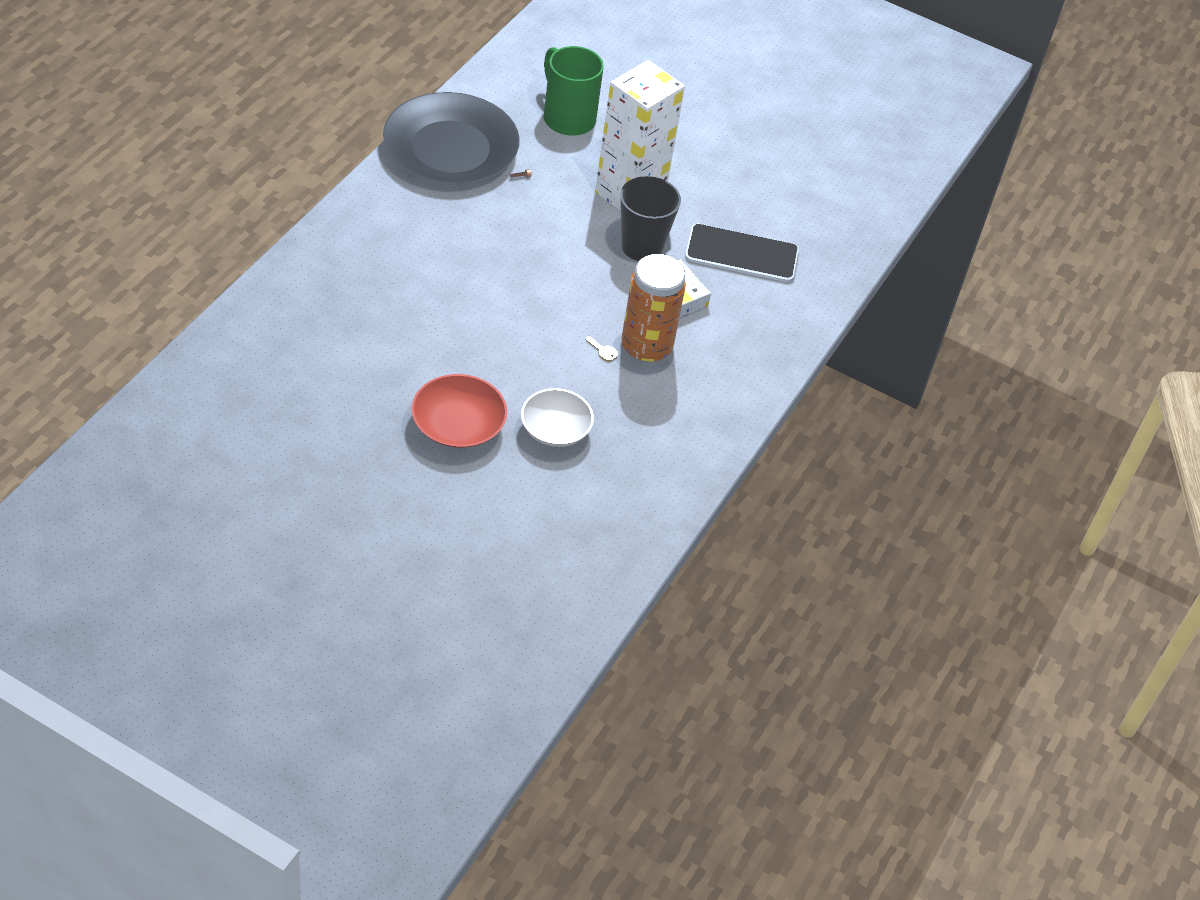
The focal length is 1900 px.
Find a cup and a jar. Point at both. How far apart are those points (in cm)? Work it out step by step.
Cup: at (647, 215), depth ≈ 262.9 cm
Jar: at (653, 307), depth ≈ 241.3 cm
Gap in the image plane ≈ 14.4 cm
Depth gap = 262.9 - 241.3 = 21.6 cm
Straight-line distance = sqrt(gap in the image plane^2 + depth gap^2) = sqrt(14.4^2 + 21.6^2) = 26.0 cm
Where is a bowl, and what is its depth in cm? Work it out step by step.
Location: (459, 410)
Edges: (412, 411), (506, 411)
Size in the image = 506 - 412 = 94 px
True size ≈ 11.8 cm
Distance = focal length * true size / size in the image = 1900 * 11.8 / 94 = 238.5 cm
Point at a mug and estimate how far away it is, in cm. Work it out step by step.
Location: (572, 89)
Edges: (574, 46), (574, 135)
Size in the image = 135 - 46 = 89 px
True size ≈ 12.7 cm
Distance = focal length * true size / size in the image = 1900 * 12.7 / 89 = 271.1 cm
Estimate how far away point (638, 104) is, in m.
2.524
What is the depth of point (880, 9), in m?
3.041
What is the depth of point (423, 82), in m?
4.077
